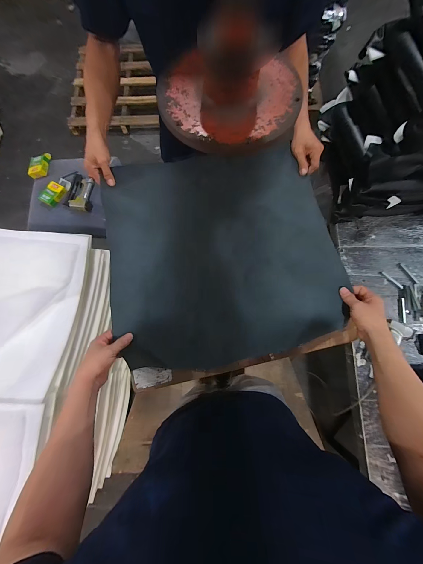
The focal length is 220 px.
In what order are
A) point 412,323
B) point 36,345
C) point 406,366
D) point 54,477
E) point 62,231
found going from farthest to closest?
point 62,231
point 412,323
point 36,345
point 406,366
point 54,477

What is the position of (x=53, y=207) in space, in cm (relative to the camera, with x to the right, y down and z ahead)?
(-76.9, -36.5, 106.6)

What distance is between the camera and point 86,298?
0.91 m

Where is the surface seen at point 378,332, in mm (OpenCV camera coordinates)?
(344, 105, 451)

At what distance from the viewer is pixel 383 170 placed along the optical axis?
740 mm

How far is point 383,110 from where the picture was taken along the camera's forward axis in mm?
734

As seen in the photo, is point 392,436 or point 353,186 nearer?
point 392,436

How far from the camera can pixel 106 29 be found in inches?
18.79

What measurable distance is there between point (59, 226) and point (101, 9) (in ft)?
2.90

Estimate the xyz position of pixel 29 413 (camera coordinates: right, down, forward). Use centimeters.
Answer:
(-54.1, 39.1, 64.8)

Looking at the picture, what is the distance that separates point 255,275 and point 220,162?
1.066 feet

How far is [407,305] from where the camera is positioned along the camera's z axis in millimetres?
899

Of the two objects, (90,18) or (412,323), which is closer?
(90,18)

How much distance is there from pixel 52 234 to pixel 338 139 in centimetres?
127.2

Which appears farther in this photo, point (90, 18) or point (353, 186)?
point (353, 186)

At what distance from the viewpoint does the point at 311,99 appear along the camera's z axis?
6.526 ft

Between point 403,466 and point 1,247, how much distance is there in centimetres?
126.2

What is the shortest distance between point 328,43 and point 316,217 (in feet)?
6.17

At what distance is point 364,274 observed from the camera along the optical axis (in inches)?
37.01

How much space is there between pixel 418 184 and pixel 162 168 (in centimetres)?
96.8

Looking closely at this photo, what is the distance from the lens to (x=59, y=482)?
338 mm

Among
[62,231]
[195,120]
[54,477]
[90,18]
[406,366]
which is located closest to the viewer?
[195,120]

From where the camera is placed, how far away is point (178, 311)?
55.1 centimetres
